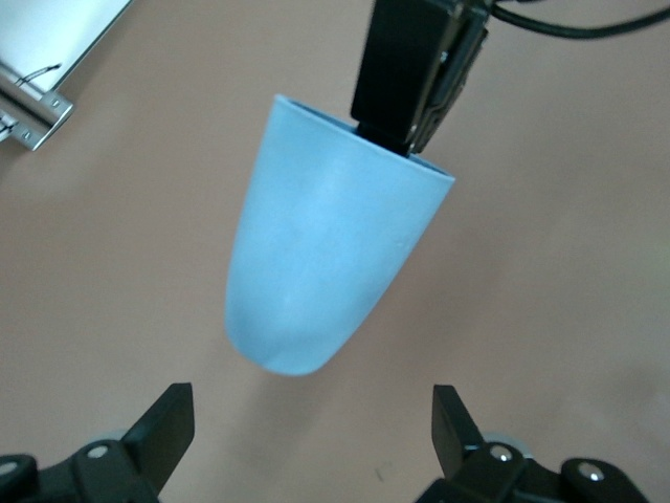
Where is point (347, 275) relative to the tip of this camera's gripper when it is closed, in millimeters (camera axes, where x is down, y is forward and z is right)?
(-52, 55, 15)

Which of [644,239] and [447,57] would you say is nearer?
[447,57]

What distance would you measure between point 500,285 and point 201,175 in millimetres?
455

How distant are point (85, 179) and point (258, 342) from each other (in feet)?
1.532

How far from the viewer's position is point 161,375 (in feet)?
1.763

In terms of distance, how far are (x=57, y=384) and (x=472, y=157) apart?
0.652m

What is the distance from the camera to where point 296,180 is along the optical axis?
0.208 metres

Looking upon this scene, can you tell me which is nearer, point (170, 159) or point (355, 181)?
point (355, 181)

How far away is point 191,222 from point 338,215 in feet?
1.340

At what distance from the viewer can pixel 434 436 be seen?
0.149 metres

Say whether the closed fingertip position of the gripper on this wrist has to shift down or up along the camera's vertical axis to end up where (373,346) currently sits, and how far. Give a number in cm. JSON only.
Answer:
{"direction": "down", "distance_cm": 6.3}

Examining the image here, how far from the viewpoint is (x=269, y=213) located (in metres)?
0.218

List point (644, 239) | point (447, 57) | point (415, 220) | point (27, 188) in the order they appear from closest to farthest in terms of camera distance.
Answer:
1. point (447, 57)
2. point (415, 220)
3. point (27, 188)
4. point (644, 239)

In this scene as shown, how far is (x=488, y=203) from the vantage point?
1.955 ft

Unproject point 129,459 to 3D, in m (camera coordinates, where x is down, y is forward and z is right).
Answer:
(0.052, 0.103, -0.053)

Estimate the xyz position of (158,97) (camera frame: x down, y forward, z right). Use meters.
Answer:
(-0.224, 0.572, -0.255)

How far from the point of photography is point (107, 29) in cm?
57.4

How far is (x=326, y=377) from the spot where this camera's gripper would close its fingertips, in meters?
0.404

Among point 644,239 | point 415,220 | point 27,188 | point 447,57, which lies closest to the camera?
point 447,57

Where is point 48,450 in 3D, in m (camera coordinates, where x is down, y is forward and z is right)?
(0.249, 0.516, -0.372)

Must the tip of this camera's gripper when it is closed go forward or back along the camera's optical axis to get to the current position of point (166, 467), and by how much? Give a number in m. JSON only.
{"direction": "back", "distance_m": 0.036}

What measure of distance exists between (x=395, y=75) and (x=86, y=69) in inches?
22.16

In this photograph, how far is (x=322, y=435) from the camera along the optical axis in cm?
54.7

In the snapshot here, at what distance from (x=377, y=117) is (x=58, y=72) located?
570 mm

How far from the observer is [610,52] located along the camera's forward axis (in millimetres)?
640

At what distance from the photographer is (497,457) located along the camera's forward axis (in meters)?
0.103

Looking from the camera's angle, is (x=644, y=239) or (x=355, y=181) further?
(x=644, y=239)
